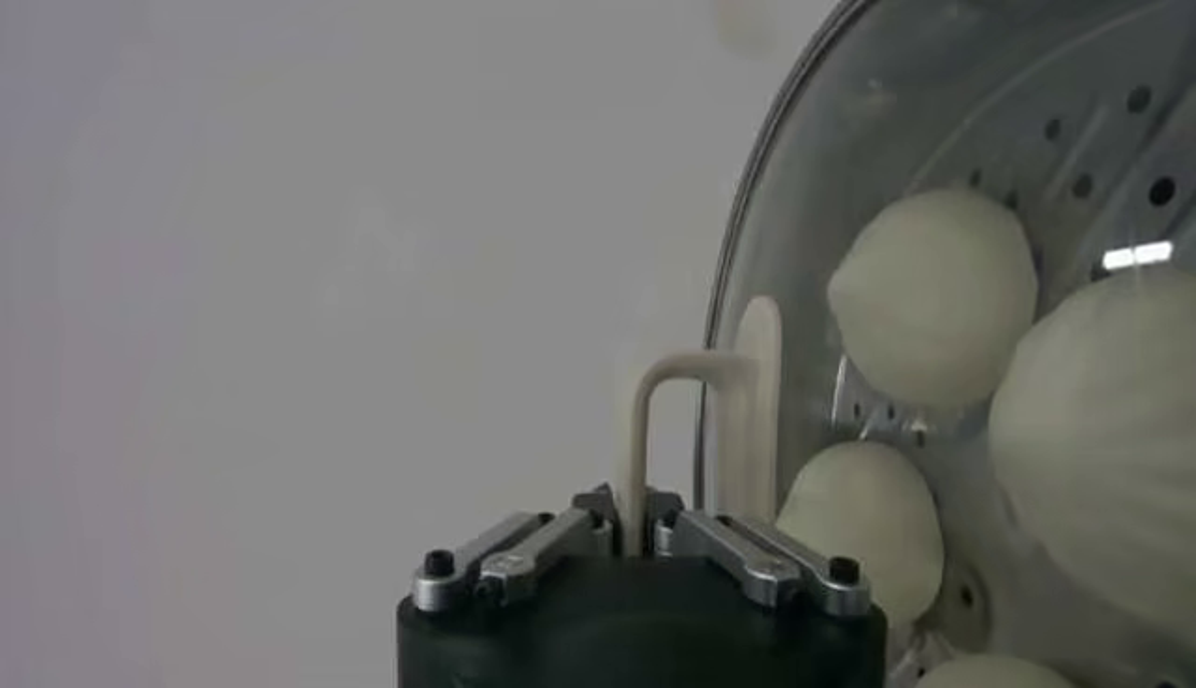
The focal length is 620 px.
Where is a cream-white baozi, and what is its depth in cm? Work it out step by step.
Location: (931, 290)
Edges: (881, 389), (987, 200)
Size in pixels = sqrt((987 - 881)^2 + (389 - 200)^2) = 217 px
Actual size: about 8.3 cm
Distance = focal length * actual size / size in pixels = 620 * 8.3 / 217 = 23.7 cm
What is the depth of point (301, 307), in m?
0.508
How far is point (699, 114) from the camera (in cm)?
50.6
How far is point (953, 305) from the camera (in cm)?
22.5
